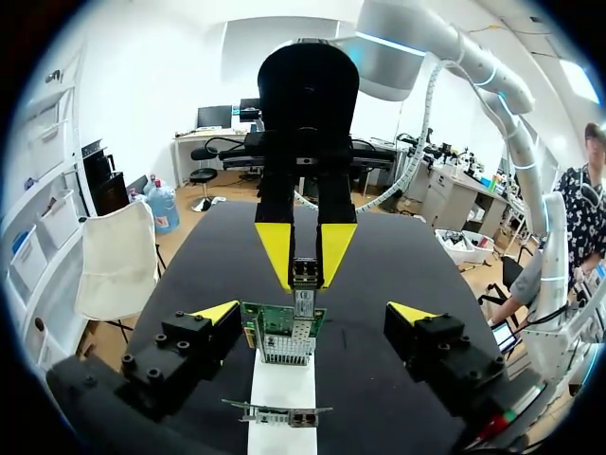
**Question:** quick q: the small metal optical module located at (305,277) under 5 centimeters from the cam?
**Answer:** No

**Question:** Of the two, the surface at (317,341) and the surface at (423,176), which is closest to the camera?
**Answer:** The surface at (317,341)

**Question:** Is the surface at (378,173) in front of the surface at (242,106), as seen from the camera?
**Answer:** No

